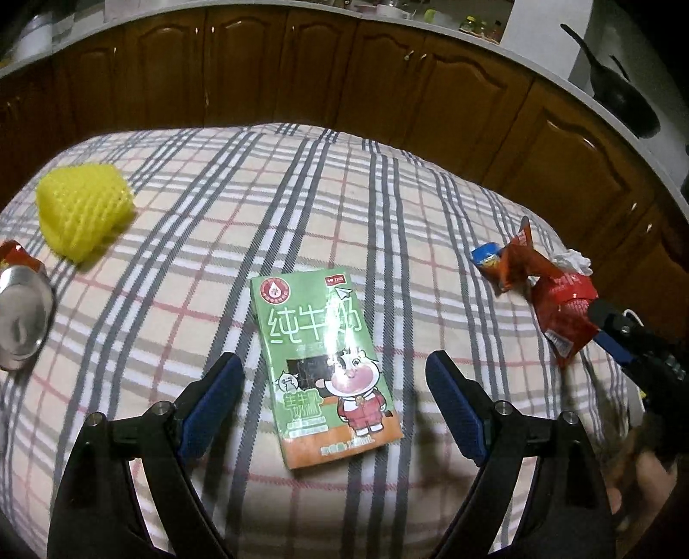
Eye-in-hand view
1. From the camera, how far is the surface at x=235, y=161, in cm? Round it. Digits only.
22
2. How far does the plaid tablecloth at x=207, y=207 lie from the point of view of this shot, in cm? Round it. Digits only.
18
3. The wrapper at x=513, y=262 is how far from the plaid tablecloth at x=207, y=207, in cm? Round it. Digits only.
25
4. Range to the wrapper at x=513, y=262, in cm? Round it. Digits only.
18
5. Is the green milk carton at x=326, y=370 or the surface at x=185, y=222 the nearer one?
green milk carton at x=326, y=370
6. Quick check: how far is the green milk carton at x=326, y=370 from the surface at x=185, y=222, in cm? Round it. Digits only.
15
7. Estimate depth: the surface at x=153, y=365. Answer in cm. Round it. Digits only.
11
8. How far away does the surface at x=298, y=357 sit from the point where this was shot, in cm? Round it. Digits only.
10
